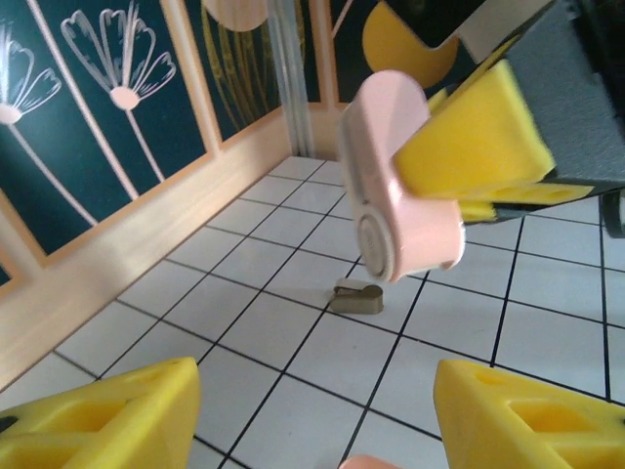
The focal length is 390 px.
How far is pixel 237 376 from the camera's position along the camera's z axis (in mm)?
434

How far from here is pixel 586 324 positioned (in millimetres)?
426

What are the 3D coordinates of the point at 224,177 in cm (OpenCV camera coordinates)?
(-16.4, -11.3, 73.5)

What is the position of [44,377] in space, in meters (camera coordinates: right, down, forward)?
(-0.325, 0.172, 0.466)

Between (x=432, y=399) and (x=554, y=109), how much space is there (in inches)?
13.46

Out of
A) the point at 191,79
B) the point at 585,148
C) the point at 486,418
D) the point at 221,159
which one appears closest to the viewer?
the point at 486,418

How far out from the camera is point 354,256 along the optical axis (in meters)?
0.58

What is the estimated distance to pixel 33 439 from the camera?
5.8cm

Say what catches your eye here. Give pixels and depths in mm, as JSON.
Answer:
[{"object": "stapler", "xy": [400, 195], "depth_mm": 114}, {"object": "small grey-brown block", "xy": [356, 296], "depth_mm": 479}]

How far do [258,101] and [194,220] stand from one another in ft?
0.92

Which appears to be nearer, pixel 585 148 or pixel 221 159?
pixel 585 148

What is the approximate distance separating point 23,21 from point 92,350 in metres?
0.39

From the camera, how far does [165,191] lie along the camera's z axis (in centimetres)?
62.1

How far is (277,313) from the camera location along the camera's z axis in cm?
50.4

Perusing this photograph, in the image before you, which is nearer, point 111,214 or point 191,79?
point 111,214

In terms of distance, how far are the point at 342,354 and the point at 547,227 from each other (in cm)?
37.3

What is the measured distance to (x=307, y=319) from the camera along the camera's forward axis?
49.0 cm

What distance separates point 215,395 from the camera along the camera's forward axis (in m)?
0.42
